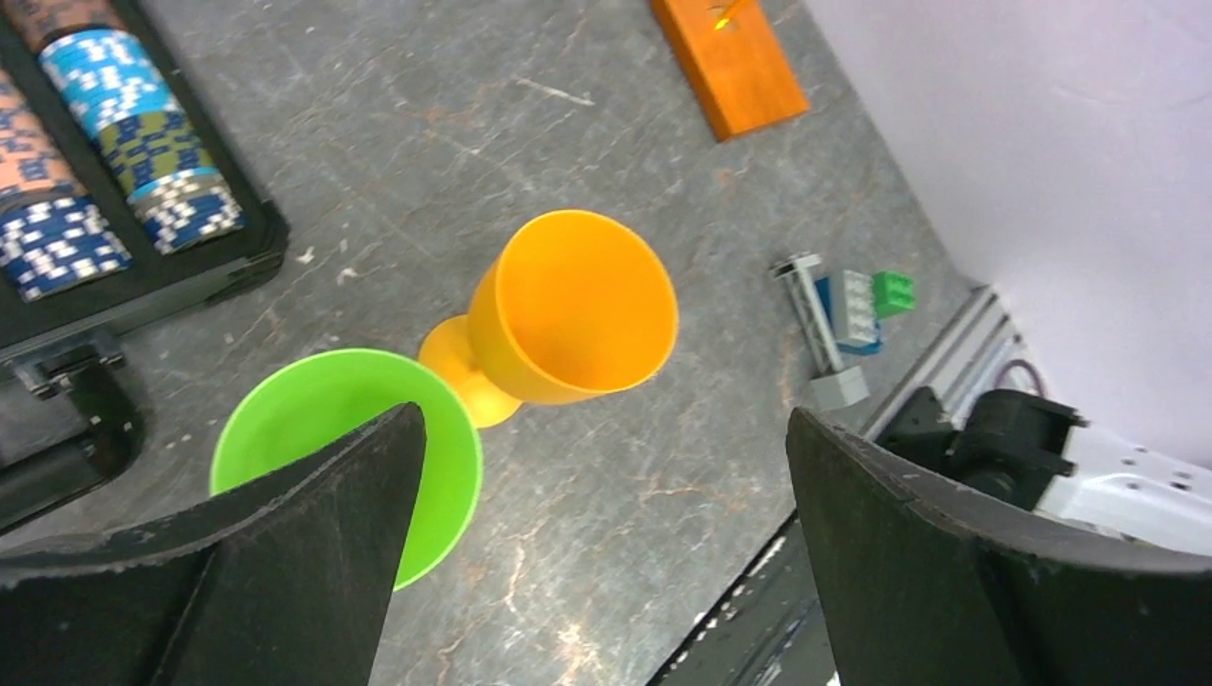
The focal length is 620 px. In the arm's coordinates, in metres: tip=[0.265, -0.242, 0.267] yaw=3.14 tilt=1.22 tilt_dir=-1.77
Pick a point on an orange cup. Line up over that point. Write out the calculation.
Orange cup: at (562, 339)
Spot straight below the gripper: (407, 487)
Offset right in the picture ~ 0.057 m
Offset up in the picture ~ 0.073 m
Picture right, in the arm's axes = (cos(yaw), sin(yaw)) = (cos(3.14), sin(3.14)) = (-1.000, 0.002)
Picture up, in the arm's axes = (-sin(yaw), cos(yaw)) = (-0.002, -1.000)
Move = offset right * picture right + offset up * picture up = 0.057 * (-1.000, 0.002) + 0.073 * (-0.002, -1.000) = (-0.057, -0.073) m
New position = tip + move = (0.265, -0.242) + (-0.057, -0.073) = (0.208, -0.315) m
Distance to move = sqrt((-0.057)**2 + (-0.073)**2) = 0.093 m
Lined up before the move (within 0.02 m)? 0.093 >= 0.02, so no
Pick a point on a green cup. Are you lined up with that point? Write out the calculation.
Green cup: at (339, 386)
Spot straight below the gripper: (407, 487)
Offset right in the picture ~ -0.053 m
Offset up in the picture ~ 0.027 m
Picture right, in the arm's axes = (cos(yaw), sin(yaw)) = (cos(3.14), sin(3.14)) = (-1.000, 0.002)
Picture up, in the arm's axes = (-sin(yaw), cos(yaw)) = (-0.002, -1.000)
Move = offset right * picture right + offset up * picture up = -0.053 * (-1.000, 0.002) + 0.027 * (-0.002, -1.000) = (0.053, -0.027) m
New position = tip + move = (0.265, -0.242) + (0.053, -0.027) = (0.318, -0.269) m
Distance to move = sqrt(0.053**2 + (-0.027)**2) = 0.059 m
Lined up (within 0.02 m)? 0.059 >= 0.02, so no
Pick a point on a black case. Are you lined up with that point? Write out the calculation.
Black case: at (60, 353)
Spot straight below the gripper: (407, 487)
Offset right in the picture ~ -0.159 m
Offset up in the picture ~ 0.049 m
Picture right, in the arm's axes = (cos(yaw), sin(yaw)) = (cos(3.14), sin(3.14)) = (-1.000, 0.002)
Picture up, in the arm's axes = (-sin(yaw), cos(yaw)) = (-0.002, -1.000)
Move = offset right * picture right + offset up * picture up = -0.159 * (-1.000, 0.002) + 0.049 * (-0.002, -1.000) = (0.159, -0.049) m
New position = tip + move = (0.265, -0.242) + (0.159, -0.049) = (0.424, -0.291) m
Distance to move = sqrt(0.159**2 + (-0.049)**2) = 0.166 m
Lined up (within 0.02 m)? 0.166 >= 0.02, so no
